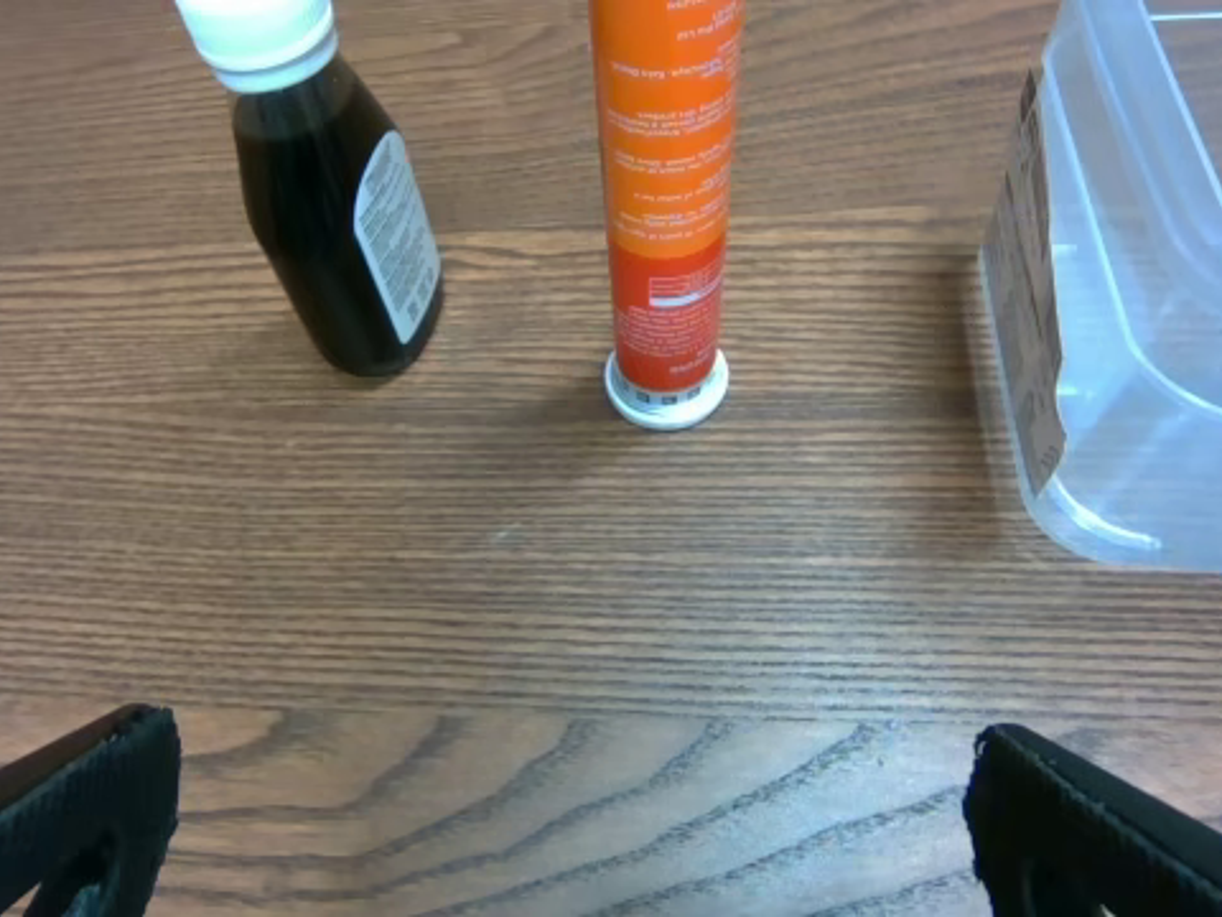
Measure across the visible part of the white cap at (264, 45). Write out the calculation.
Actual span ≈ 2.8 cm
Endpoints: (197, 45), (334, 45)
Span in pixels = 334 - 197 = 137 px
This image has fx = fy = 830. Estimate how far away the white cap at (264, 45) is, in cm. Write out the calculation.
Depth = focal length * actual span / span in pixels = 830 * 2.8 / 137 = 17.0 cm
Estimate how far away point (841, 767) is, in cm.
17.8
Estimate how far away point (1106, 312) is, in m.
0.153
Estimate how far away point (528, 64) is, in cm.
32.8
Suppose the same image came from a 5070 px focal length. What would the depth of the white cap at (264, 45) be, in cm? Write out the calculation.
Depth = focal length * actual span / span in pixels = 5070 * 2.8 / 137 = 103.6 cm
